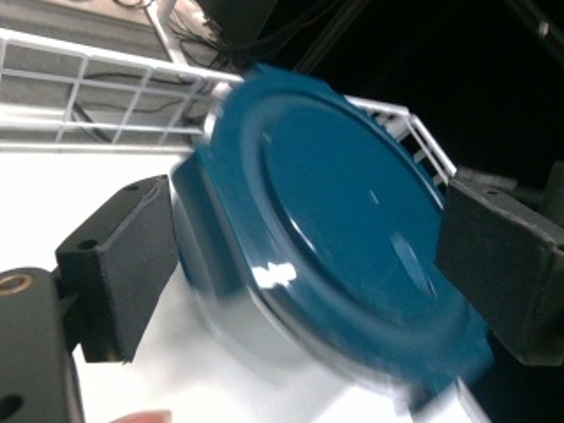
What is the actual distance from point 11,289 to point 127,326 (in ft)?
0.074

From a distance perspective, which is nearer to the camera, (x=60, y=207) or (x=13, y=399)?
(x=13, y=399)

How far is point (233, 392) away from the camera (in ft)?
1.147

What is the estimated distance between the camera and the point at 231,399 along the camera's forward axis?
0.345 m

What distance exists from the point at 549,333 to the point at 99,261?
91mm

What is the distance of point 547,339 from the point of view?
0.079 m

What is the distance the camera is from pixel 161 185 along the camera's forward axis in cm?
10.2

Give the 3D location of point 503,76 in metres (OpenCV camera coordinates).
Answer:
(0.329, -0.201, 0.565)

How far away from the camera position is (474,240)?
0.315ft

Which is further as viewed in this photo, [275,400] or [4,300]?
[275,400]

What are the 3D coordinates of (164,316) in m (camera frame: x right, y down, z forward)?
(-0.108, 0.097, 0.352)

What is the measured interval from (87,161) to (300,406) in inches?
13.23

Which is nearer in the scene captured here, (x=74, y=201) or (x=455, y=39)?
(x=74, y=201)

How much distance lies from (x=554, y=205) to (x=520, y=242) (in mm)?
93

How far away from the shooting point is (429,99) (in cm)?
63.3

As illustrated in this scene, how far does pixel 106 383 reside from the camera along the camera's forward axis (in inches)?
11.66

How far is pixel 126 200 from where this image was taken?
0.092 meters

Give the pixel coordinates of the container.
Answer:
[332, 238]
